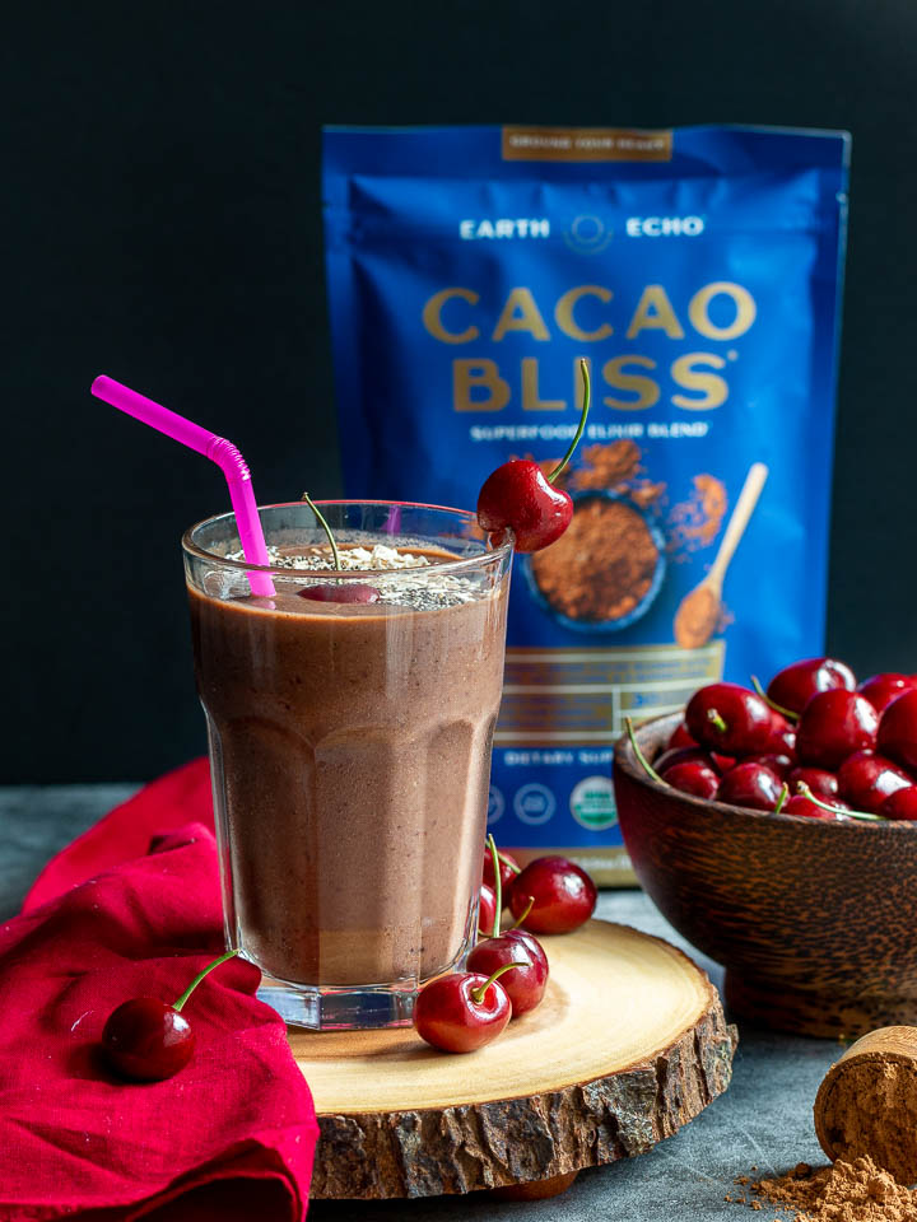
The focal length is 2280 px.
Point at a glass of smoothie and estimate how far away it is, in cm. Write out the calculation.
Position in the image: (350, 746)
Edge pixels: (347, 1025), (350, 502)
Size in the image = sqrt((350 - 347)^2 + (1025 - 502)^2) = 523 px
Real size: about 13.0 cm
Depth = focal length * real size / size in the image = 2280 * 13.0 / 523 = 56.7 cm
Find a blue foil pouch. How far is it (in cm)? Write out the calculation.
Position in the image: (659, 432)
Edge pixels: (557, 131), (628, 880)
Size in the image = sqrt((628 - 557)^2 + (880 - 131)^2) = 752 px
Real size: about 24.4 cm
Depth = focal length * real size / size in the image = 2280 * 24.4 / 752 = 74.0 cm
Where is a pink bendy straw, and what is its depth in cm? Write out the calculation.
Position in the image: (209, 451)
Edge pixels: (102, 374), (273, 593)
Size in the image = sqrt((273 - 102)^2 + (593 - 374)^2) = 278 px
Real size: about 6.9 cm
Depth = focal length * real size / size in the image = 2280 * 6.9 / 278 = 56.6 cm
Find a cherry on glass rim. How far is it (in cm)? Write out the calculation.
Position in the image: (529, 495)
Edge pixels: (498, 546), (587, 365)
Size in the image = sqrt((587 - 498)^2 + (546 - 365)^2) = 202 px
Real size: about 5.1 cm
Depth = focal length * real size / size in the image = 2280 * 5.1 / 202 = 57.6 cm
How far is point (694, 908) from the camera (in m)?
0.609
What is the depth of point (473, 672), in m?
0.570
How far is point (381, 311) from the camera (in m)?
0.734
